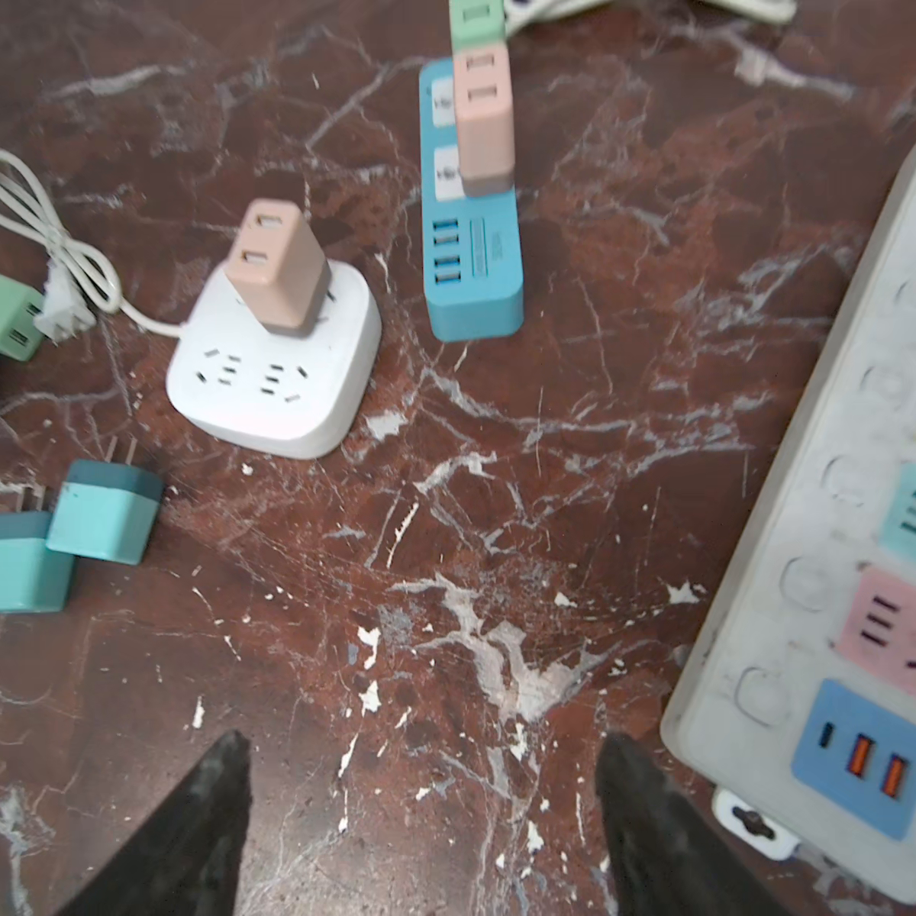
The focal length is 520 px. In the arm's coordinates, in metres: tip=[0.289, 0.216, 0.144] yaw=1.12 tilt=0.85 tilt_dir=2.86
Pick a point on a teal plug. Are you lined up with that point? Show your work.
Teal plug: pixel (108, 504)
Spot straight below the gripper: (473, 708)
Offset right in the picture ≈ -0.174 m
Offset up in the picture ≈ 0.088 m
Picture right, in the arm's axes = (cos(yaw), sin(yaw)) = (cos(1.12), sin(1.12)) = (0.436, 0.900)
Picture up, in the arm's axes = (-sin(yaw), cos(yaw)) = (-0.900, 0.436)
Move = offset right * picture right + offset up * picture up = -0.174 * (0.436, 0.900) + 0.088 * (-0.900, 0.436) = (-0.155, -0.118) m
Target = tip + move = (0.289, 0.216) + (-0.155, -0.118) = (0.134, 0.098) m
Length of the move = sqrt((-0.155)^2 + (-0.118)^2) = 0.195 m
Lined up (within 0.02 m)? 0.195 >= 0.02, so no
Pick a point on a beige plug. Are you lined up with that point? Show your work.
Beige plug: pixel (276, 269)
Spot straight below the gripper: (473, 708)
Offset right in the picture ≈ -0.070 m
Offset up in the picture ≈ 0.166 m
Picture right, in the arm's axes = (cos(yaw), sin(yaw)) = (cos(1.12), sin(1.12)) = (0.436, 0.900)
Picture up, in the arm's axes = (-sin(yaw), cos(yaw)) = (-0.900, 0.436)
Move = offset right * picture right + offset up * picture up = -0.070 * (0.436, 0.900) + 0.166 * (-0.900, 0.436) = (-0.180, 0.009) m
Target = tip + move = (0.289, 0.216) + (-0.180, 0.009) = (0.109, 0.225) m
Length of the move = sqrt((-0.180)^2 + 0.009^2) = 0.180 m
Lined up (within 0.02 m)? 0.180 >= 0.02, so no
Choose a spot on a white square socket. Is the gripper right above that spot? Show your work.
White square socket: pixel (266, 389)
Spot straight below the gripper: (473, 708)
Offset right in the picture ≈ -0.093 m
Offset up in the picture ≈ 0.137 m
Picture right, in the arm's axes = (cos(yaw), sin(yaw)) = (cos(1.12), sin(1.12)) = (0.436, 0.900)
Picture up, in the arm's axes = (-sin(yaw), cos(yaw)) = (-0.900, 0.436)
Move = offset right * picture right + offset up * picture up = -0.093 * (0.436, 0.900) + 0.137 * (-0.900, 0.436) = (-0.164, -0.024) m
Target = tip + move = (0.289, 0.216) + (-0.164, -0.024) = (0.125, 0.192) m
Length of the move = sqrt((-0.164)^2 + (-0.024)^2) = 0.166 m
Lined up (within 0.02 m)? 0.166 >= 0.02, so no
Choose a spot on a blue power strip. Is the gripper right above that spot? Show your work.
Blue power strip: pixel (469, 227)
Spot straight below the gripper: (473, 708)
Offset right in the picture ≈ 0.011 m
Offset up in the picture ≈ 0.213 m
Picture right, in the arm's axes = (cos(yaw), sin(yaw)) = (cos(1.12), sin(1.12)) = (0.436, 0.900)
Picture up, in the arm's axes = (-sin(yaw), cos(yaw)) = (-0.900, 0.436)
Move = offset right * picture right + offset up * picture up = 0.011 * (0.436, 0.900) + 0.213 * (-0.900, 0.436) = (-0.187, 0.103) m
Target = tip + move = (0.289, 0.216) + (-0.187, 0.103) = (0.102, 0.319) m
Length of the move = sqrt((-0.187)^2 + 0.103^2) = 0.213 m
Lined up (within 0.02 m)? 0.213 >= 0.02, so no
